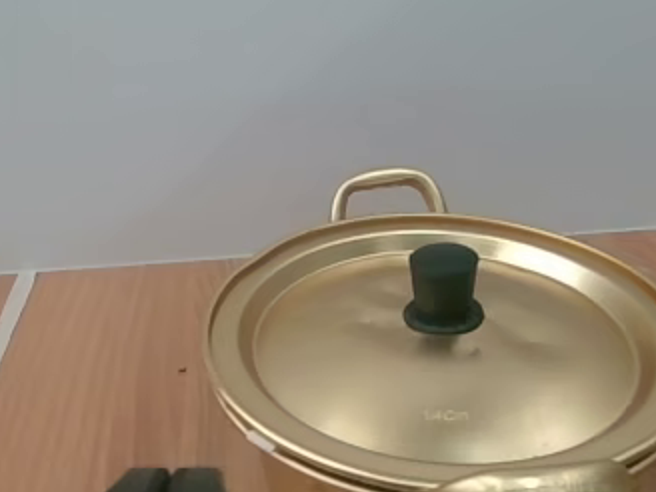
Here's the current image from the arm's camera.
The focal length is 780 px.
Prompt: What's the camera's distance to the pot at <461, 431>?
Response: Around 0.232 metres

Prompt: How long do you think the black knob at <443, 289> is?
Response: Around 0.032 metres

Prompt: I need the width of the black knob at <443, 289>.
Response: Around 0.021 metres

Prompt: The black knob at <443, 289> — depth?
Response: Around 0.261 metres

